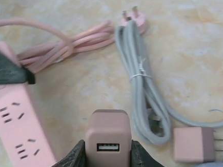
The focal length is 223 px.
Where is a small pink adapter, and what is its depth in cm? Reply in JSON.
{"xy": [194, 144], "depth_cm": 25.4}
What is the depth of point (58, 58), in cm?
34.0
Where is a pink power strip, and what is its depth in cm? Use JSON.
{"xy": [22, 137], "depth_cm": 23.3}
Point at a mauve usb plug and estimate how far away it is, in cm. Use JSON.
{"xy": [107, 151], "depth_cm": 12.4}
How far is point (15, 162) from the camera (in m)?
0.234
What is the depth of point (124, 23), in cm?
33.0
